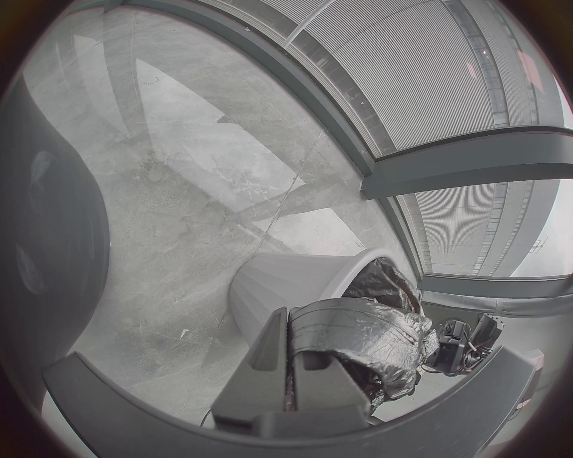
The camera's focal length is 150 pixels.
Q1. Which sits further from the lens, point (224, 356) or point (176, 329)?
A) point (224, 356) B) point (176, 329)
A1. A

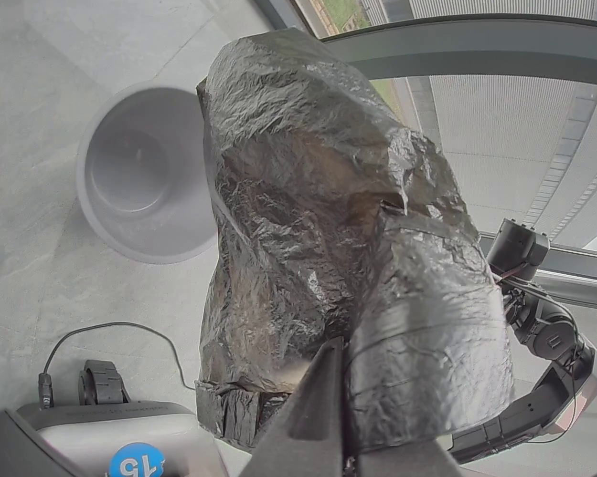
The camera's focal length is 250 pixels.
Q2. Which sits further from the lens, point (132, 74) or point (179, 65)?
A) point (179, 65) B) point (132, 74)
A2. A

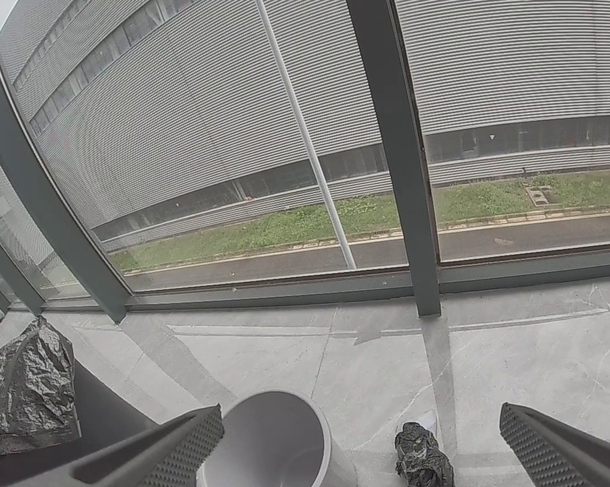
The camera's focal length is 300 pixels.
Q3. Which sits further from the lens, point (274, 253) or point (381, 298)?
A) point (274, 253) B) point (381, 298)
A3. A

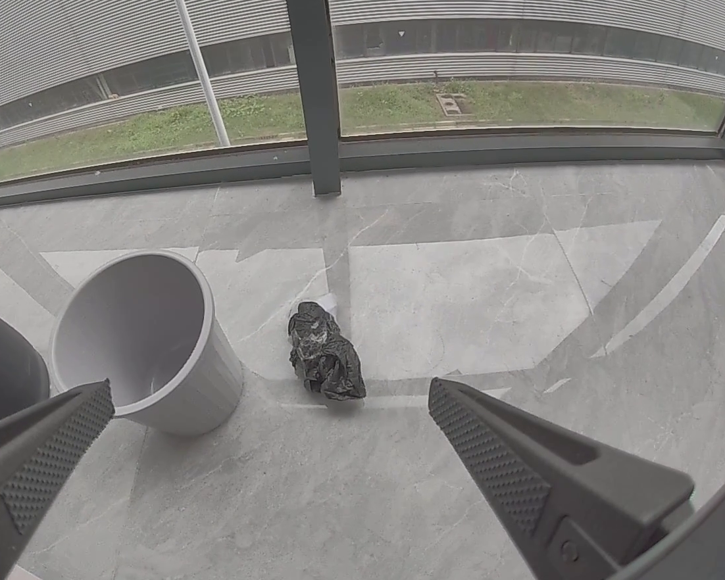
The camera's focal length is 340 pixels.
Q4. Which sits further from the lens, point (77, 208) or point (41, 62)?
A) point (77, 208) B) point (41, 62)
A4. A

